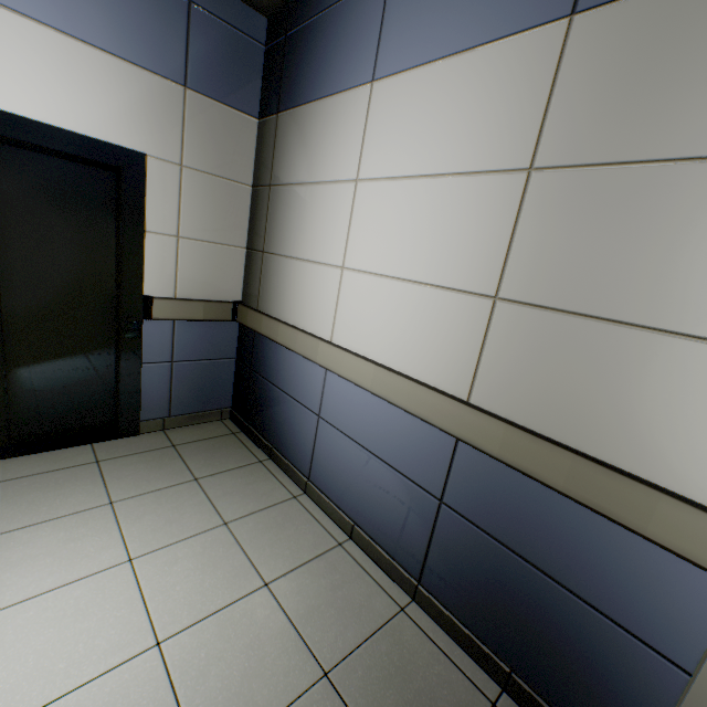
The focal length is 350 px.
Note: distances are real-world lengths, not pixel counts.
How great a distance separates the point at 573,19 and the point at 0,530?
341 centimetres

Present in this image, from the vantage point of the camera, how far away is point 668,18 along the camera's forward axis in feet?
3.49

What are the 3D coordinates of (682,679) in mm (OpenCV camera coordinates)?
(1030, 1024, 1108)

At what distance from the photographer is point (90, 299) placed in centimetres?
254

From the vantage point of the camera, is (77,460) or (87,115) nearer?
(87,115)

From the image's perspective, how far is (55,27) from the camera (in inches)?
77.7

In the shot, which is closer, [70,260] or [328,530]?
[328,530]

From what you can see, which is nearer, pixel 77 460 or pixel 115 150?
pixel 115 150

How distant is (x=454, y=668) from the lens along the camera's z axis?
1574 mm

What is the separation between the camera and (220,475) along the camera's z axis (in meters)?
2.58

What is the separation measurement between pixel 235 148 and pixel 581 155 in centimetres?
248

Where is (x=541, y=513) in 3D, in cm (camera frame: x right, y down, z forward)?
(74, 63, 139)

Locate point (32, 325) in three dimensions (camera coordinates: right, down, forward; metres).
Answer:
(-2.15, -0.19, 2.37)

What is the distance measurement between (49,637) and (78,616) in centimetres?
11

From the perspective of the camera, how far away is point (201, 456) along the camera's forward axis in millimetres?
2764

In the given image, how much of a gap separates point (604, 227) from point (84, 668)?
2490 millimetres

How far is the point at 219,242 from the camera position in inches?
114

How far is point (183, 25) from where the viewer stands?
7.69ft

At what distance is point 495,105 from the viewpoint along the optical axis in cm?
145

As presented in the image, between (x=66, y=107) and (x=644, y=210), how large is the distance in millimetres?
2973

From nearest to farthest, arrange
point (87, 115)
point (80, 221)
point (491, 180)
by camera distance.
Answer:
1. point (491, 180)
2. point (87, 115)
3. point (80, 221)

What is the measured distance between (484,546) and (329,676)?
2.75 ft

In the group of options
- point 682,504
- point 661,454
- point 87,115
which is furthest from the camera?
point 87,115
